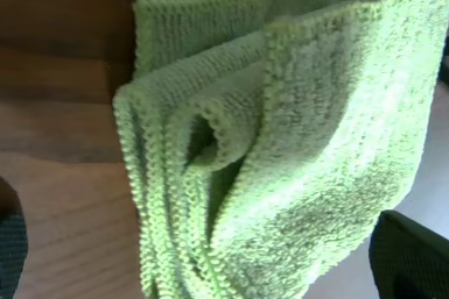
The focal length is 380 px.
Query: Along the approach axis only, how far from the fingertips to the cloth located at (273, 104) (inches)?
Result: 0.6 in
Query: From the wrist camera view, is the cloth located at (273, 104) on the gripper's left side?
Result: no
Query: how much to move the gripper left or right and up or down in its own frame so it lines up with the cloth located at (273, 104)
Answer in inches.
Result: right by 0.8 in / up by 1.1 in
